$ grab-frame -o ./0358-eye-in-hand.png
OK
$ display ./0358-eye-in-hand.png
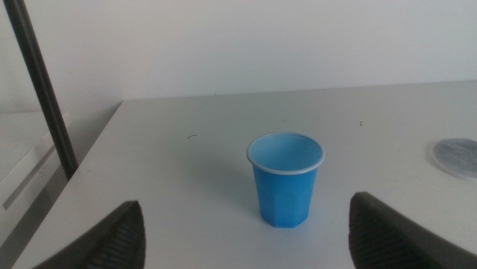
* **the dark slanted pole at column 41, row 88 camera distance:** 16 in
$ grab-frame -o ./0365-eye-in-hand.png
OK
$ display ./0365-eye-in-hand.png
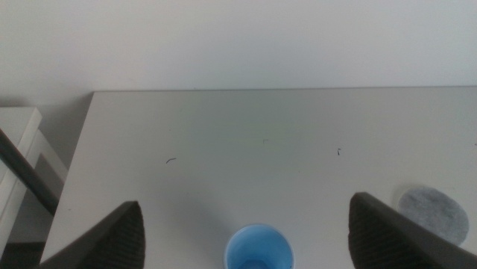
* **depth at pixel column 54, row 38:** 20 in
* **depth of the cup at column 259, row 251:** 16 in
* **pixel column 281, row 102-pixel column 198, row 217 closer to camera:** pixel column 198, row 217
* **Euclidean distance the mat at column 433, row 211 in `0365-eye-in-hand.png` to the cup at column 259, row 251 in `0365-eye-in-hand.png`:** 10 in
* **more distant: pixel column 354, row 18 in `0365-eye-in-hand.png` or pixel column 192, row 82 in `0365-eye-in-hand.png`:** pixel column 192, row 82 in `0365-eye-in-hand.png`
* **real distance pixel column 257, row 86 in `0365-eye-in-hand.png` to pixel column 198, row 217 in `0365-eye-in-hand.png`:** 10 in
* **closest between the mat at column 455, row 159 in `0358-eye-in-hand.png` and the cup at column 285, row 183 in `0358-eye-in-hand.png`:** the cup
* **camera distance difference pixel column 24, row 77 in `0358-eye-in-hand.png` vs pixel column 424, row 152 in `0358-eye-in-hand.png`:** 7 in
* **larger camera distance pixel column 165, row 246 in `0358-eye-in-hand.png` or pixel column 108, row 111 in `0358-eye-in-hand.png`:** pixel column 108, row 111 in `0358-eye-in-hand.png`
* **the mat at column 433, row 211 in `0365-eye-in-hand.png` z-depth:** 18 in
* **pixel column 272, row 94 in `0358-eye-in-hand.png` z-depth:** 26 in
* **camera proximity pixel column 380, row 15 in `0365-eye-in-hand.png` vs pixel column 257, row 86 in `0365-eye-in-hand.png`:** pixel column 380, row 15 in `0365-eye-in-hand.png`
